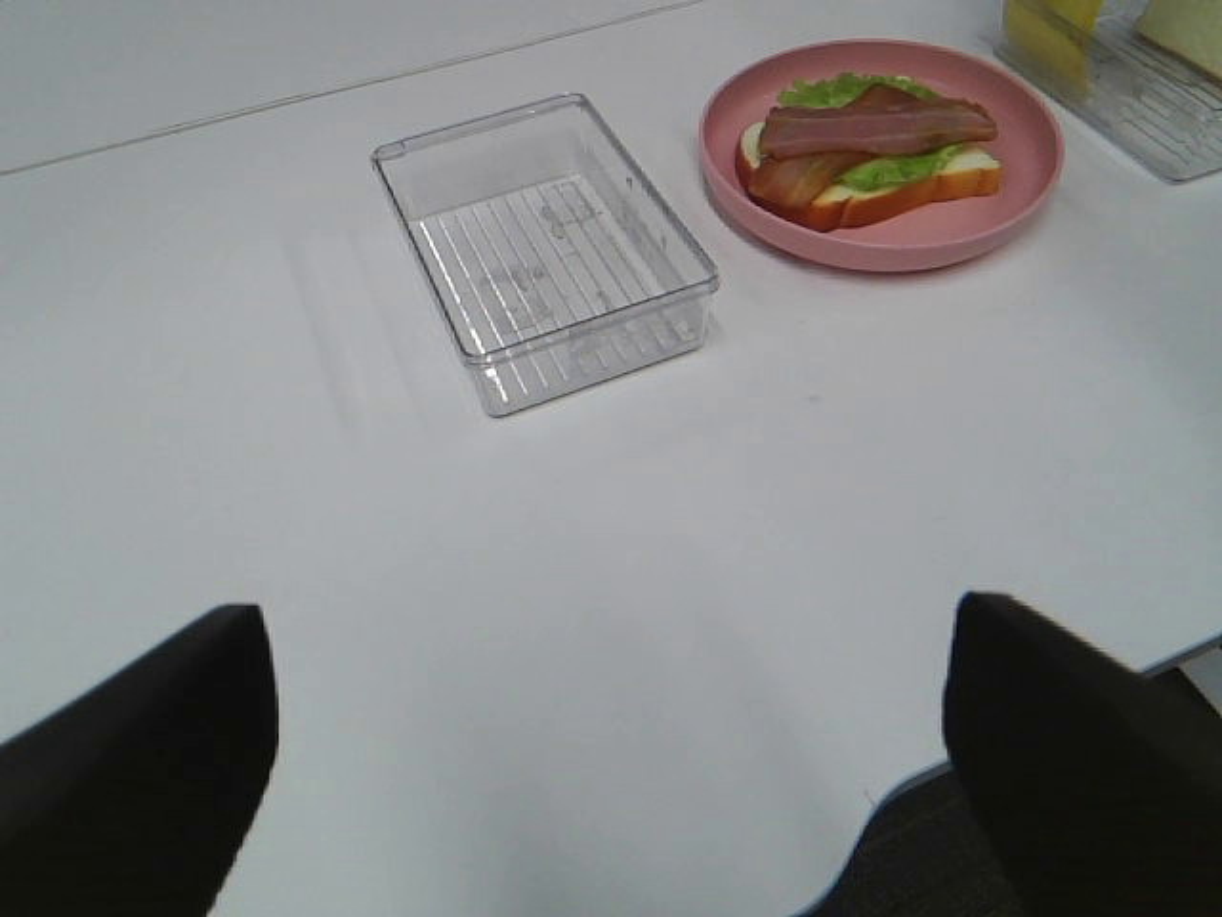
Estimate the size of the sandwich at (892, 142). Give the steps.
True span ≈ 15.2 cm
Edge pixels: (738, 169), (996, 125)
Span in the image = √((996 - 738)² + (169 - 125)²) = 262 px
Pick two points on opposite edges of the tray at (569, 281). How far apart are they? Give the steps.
True span ≈ 13.7 cm
Edge pixels: (434, 294), (657, 194)
Span in the image = √((657 - 434)² + (294 - 194)²) = 244 px
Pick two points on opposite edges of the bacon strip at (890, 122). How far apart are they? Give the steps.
True span ≈ 13.4 cm
Edge pixels: (763, 126), (991, 119)
Span in the image = √((991 - 763)² + (126 - 119)²) = 228 px
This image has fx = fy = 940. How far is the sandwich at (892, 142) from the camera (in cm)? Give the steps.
Distance = focal length · true span / span in the image = 940 · 15.2 / 262 = 54.5 cm
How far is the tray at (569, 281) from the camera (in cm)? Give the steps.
Distance = focal length · true span / span in the image = 940 · 13.7 / 244 = 52.8 cm
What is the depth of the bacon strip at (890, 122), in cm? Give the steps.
Distance = focal length · true span / span in the image = 940 · 13.4 / 228 = 55.2 cm
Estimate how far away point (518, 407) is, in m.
0.474
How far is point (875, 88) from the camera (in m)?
0.583
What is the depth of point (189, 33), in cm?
74.3
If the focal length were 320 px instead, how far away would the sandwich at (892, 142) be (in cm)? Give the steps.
Distance = focal length · true span / span in the image = 320 · 15.2 / 262 = 18.6 cm
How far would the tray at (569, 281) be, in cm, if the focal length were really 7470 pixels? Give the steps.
Distance = focal length · true span / span in the image = 7470 · 13.7 / 244 = 419.4 cm
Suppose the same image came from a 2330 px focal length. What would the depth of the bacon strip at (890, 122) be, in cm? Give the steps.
Distance = focal length · true span / span in the image = 2330 · 13.4 / 228 = 136.9 cm
